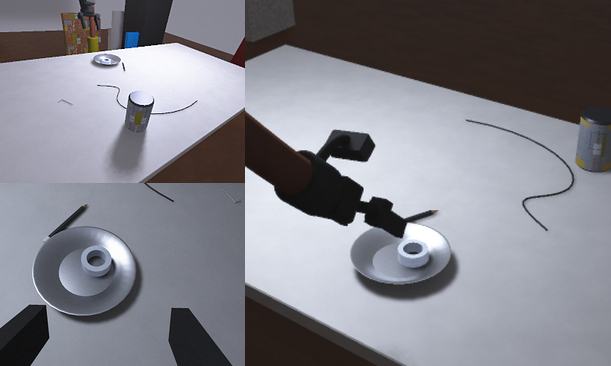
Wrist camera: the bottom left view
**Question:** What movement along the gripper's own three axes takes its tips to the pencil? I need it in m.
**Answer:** left by 0.100 m, up by 0.067 m and forward by 0.246 m

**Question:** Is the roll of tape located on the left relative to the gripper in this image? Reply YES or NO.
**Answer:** YES

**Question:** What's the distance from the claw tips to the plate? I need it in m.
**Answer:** 0.197 m

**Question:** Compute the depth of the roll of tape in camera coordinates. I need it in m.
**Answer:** 0.312 m

